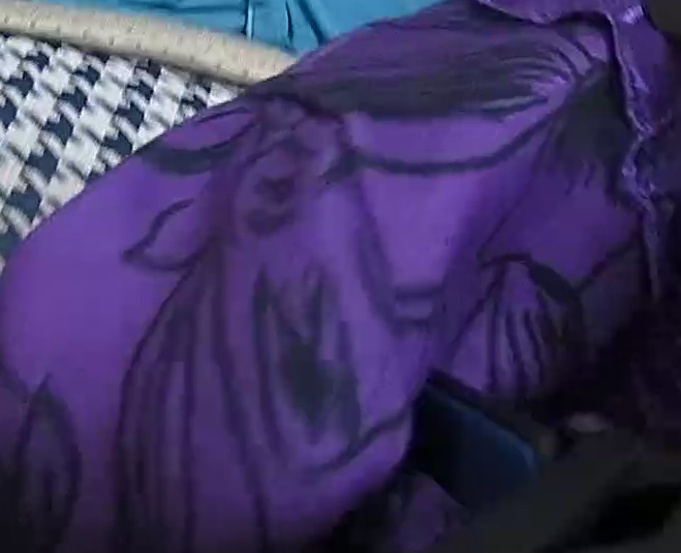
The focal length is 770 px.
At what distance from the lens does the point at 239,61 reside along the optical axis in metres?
0.36

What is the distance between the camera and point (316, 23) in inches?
14.80

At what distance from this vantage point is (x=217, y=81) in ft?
1.19

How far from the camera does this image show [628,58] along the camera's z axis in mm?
146

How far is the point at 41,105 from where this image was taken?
301mm

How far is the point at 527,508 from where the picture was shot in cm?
8.4

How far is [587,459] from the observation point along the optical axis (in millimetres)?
95

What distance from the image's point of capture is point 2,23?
329 mm

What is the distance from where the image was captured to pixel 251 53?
0.37 meters

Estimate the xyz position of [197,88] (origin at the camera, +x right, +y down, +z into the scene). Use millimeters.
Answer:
(-66, -88, 351)
